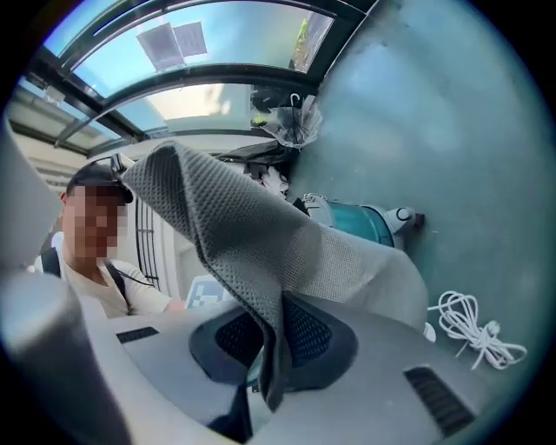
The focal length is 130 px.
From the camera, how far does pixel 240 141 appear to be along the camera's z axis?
5.652ft

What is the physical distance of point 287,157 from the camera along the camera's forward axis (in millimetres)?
1621

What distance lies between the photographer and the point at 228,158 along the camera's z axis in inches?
64.05

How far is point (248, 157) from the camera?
1586 millimetres

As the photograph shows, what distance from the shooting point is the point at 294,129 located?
4.014ft

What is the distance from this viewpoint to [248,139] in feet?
5.652

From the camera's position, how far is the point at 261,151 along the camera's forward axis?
5.073 ft

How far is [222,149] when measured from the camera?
67.87 inches
